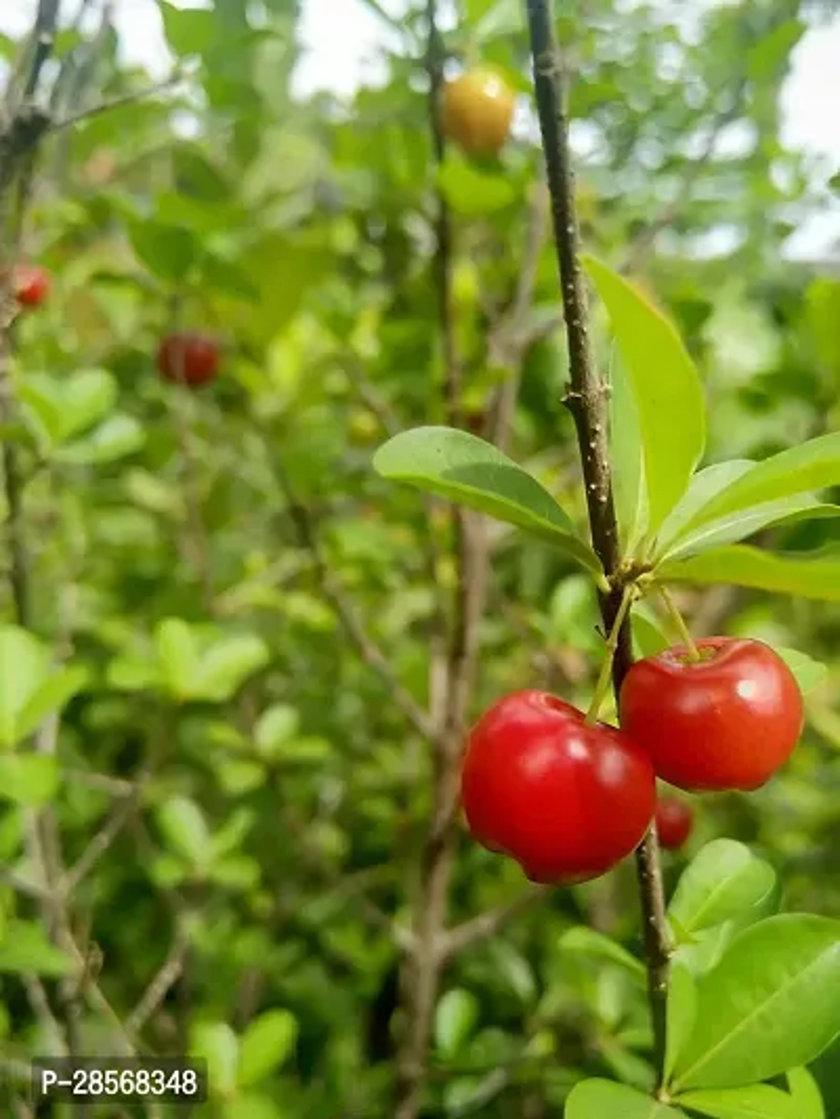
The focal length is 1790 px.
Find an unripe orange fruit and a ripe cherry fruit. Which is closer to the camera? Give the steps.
Unripe orange fruit: pixel (477, 112), depth ≈ 38.5 cm
Ripe cherry fruit: pixel (555, 788), depth ≈ 20.3 cm
Comparison: 20.3 < 38.5
Closer to the camera: ripe cherry fruit
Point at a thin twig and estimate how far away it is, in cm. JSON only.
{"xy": [347, 605], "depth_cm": 42.6}
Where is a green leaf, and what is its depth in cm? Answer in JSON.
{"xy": [656, 389], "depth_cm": 19.2}
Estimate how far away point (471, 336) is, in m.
0.477
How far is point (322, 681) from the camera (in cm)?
51.3
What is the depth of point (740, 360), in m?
0.552
